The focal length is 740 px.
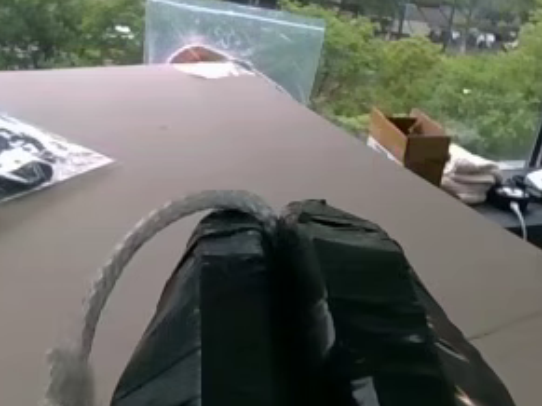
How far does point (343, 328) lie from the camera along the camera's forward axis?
2.62 inches

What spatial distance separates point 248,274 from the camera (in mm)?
76

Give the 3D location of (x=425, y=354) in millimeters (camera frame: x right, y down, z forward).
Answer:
(13, 13, 66)

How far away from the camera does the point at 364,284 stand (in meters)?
0.074

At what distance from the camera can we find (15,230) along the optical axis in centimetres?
39.5

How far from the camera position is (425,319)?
0.071m

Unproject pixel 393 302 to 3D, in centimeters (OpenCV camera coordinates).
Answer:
(1.1, 0.9, 7.1)

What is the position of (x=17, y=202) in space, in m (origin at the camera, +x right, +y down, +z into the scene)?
(-0.149, 0.000, 0.424)

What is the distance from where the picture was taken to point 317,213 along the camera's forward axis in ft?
0.302

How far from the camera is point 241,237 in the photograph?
0.085 m

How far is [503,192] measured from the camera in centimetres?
119.2

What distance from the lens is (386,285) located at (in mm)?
74

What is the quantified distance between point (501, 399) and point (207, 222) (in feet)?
0.124
